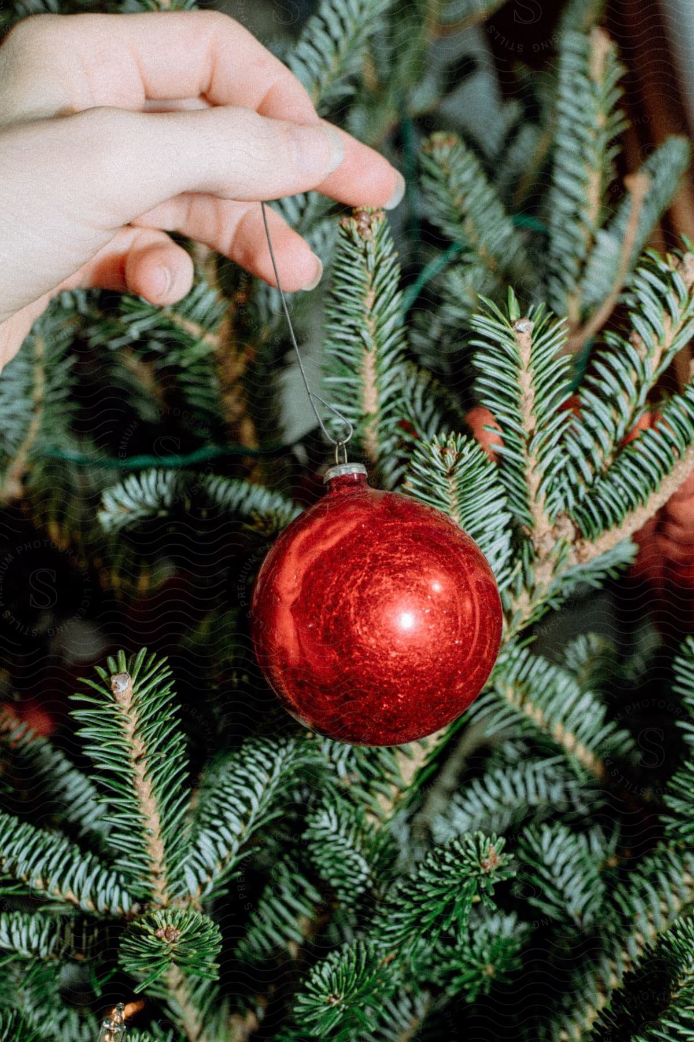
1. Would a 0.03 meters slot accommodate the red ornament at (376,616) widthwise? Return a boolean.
False
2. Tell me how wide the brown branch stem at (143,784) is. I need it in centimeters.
roughly 0.4 centimeters
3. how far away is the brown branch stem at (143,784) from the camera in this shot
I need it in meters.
Depth: 0.215 meters.
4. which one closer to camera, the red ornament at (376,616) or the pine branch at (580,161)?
The red ornament.
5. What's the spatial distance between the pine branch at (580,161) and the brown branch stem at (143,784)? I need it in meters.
0.236 meters
